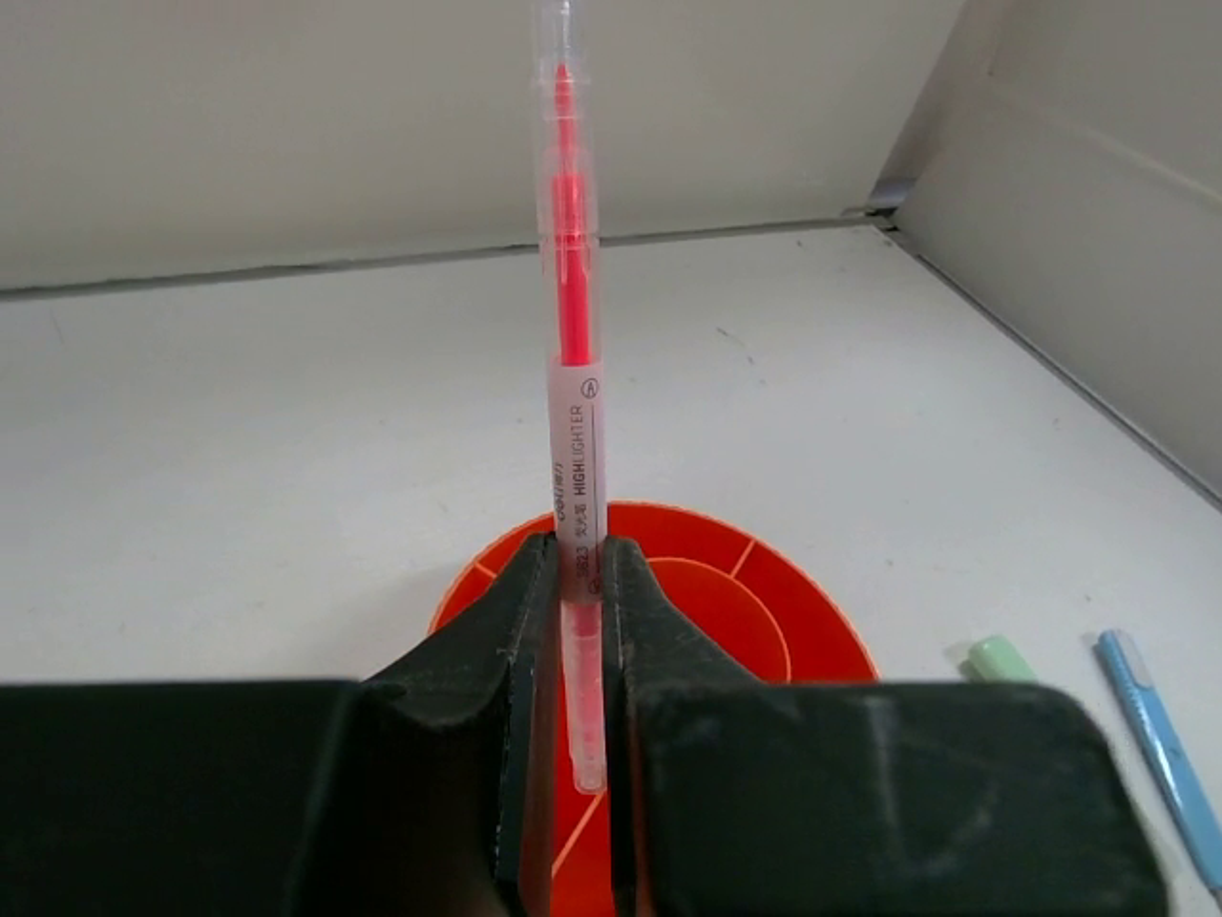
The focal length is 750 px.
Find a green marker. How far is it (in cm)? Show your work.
Pixel: (993, 660)
Edge pixels: (967, 657), (1024, 660)
Apparent size = √((1024 − 967)² + (660 − 657)²) = 57 px
True size ≈ 2.6 cm
Depth = focal length × true size ÷ apparent size = 750 × 2.6 ÷ 57 = 34.2 cm
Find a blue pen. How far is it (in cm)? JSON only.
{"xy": [1156, 736], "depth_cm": 36.3}
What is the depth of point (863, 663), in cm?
25.2
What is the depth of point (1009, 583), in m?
0.427
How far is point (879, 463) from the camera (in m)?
0.476
